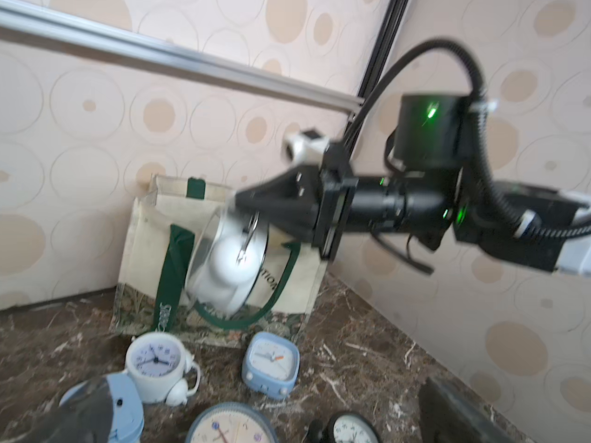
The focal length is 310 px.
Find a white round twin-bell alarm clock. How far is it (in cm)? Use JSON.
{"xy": [159, 359], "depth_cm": 47.9}
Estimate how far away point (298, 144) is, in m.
0.36
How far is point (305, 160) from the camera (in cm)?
34.7
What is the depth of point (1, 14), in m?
0.36
